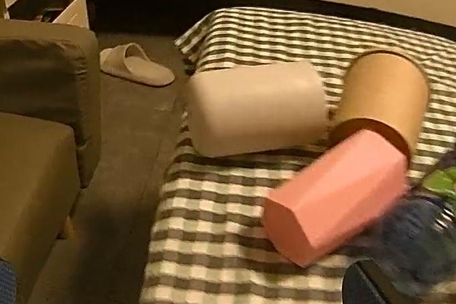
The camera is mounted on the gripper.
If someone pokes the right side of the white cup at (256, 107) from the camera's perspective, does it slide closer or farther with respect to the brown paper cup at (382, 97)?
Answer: farther
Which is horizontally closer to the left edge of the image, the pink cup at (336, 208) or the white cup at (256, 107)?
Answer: the white cup
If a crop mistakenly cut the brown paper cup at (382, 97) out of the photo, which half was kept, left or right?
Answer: left
